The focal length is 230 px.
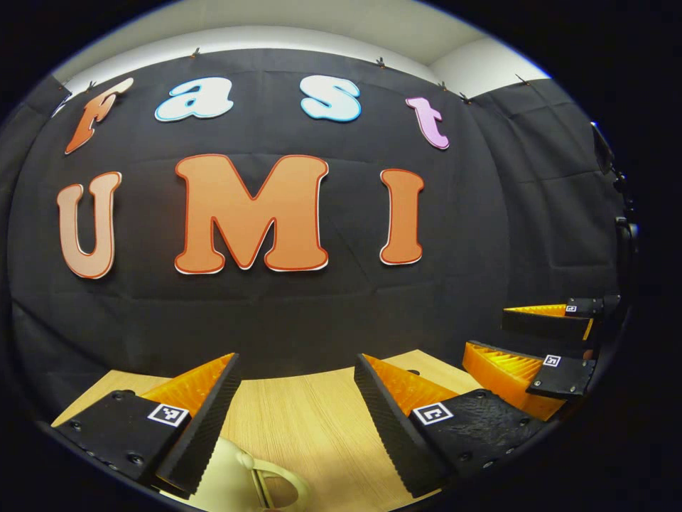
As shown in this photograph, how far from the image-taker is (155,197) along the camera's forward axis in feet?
1.327

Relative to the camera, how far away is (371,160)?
0.609 meters

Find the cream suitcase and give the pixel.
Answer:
(226, 480)

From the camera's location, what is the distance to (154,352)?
436 millimetres

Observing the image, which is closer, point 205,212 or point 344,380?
point 205,212

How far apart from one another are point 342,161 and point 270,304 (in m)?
0.484

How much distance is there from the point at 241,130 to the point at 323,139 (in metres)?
0.232

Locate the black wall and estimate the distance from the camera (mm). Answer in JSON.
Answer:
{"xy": [283, 319], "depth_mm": 579}

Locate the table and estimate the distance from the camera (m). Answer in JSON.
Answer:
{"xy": [305, 419], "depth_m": 0.416}

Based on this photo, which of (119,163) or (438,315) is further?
(438,315)

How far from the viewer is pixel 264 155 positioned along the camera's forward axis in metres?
0.506

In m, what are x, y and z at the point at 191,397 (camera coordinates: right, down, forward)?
(-0.068, 0.080, 0.072)

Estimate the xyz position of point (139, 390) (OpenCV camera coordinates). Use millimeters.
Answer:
(-594, 488, 370)

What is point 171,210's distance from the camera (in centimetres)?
42.8

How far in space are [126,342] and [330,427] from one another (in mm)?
636

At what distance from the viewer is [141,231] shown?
0.397 metres

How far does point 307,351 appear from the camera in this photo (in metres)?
0.613

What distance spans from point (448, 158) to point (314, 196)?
1.918 ft

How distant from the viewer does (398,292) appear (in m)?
0.719

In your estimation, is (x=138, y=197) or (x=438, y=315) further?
(x=438, y=315)
